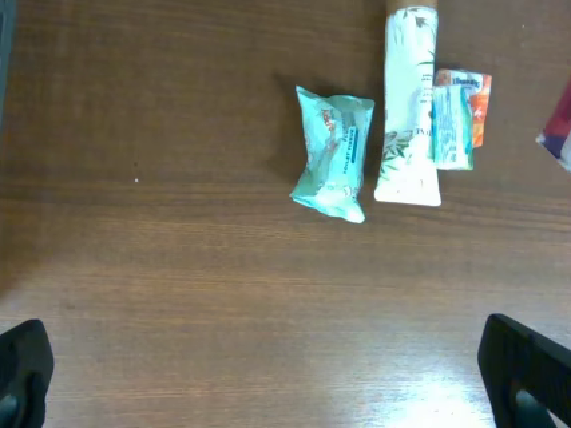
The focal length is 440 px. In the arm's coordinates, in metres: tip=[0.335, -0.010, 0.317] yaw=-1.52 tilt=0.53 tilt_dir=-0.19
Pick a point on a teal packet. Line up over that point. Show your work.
Teal packet: pixel (337, 115)
Going straight down, the gripper lands at: (222, 241)
Gap right in the picture ≈ 0.099 m
Gap up in the picture ≈ 0.115 m
Picture right, in the arm's axes = (cos(yaw), sin(yaw)) = (cos(-1.52), sin(-1.52)) = (0.051, -0.999)
Picture up, in the arm's axes = (-sin(yaw), cos(yaw)) = (0.999, 0.051)
Move = gap right * picture right + gap up * picture up = 0.099 * (0.051, -0.999) + 0.115 * (0.999, 0.051) = (0.120, -0.093) m
Target = tip + move = (0.335, -0.010) + (0.120, -0.093) = (0.455, -0.103) m
Distance to move = sqrt(0.120^2 + (-0.093)^2) = 0.152 m
Lined up before moving (within 0.02 m)? 0.152 >= 0.02, so no
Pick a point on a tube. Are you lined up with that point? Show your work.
Tube: pixel (408, 186)
Going straight down, the gripper lands at: (222, 241)
Gap right in the picture ≈ 0.169 m
Gap up in the picture ≈ 0.053 m
Picture right, in the arm's axes = (cos(yaw), sin(yaw)) = (cos(-1.52), sin(-1.52)) = (0.051, -0.999)
Picture up, in the arm's axes = (-sin(yaw), cos(yaw)) = (0.999, 0.051)
Move = gap right * picture right + gap up * picture up = 0.169 * (0.051, -0.999) + 0.053 * (0.999, 0.051) = (0.062, -0.166) m
Target = tip + move = (0.335, -0.010) + (0.062, -0.166) = (0.397, -0.176) m
Distance to move = sqrt(0.062^2 + (-0.166)^2) = 0.177 m
Lined up (within 0.02 m)? 0.177 >= 0.02, so no
